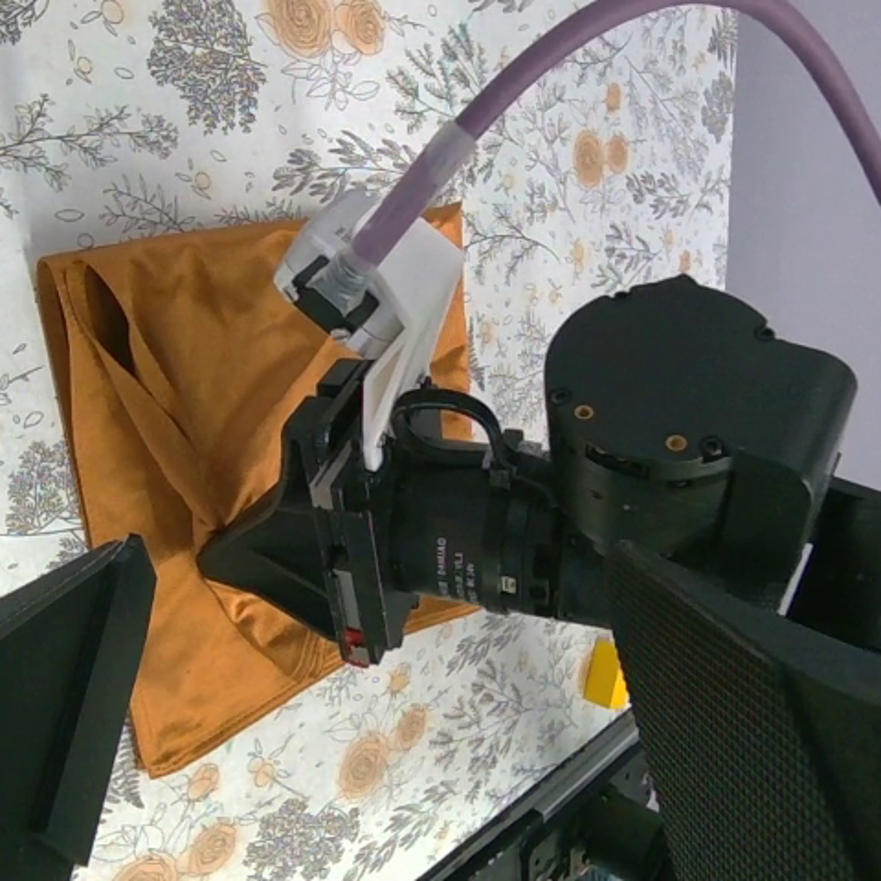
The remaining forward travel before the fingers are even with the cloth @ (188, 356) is 0.175 m.
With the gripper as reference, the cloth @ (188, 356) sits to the left.
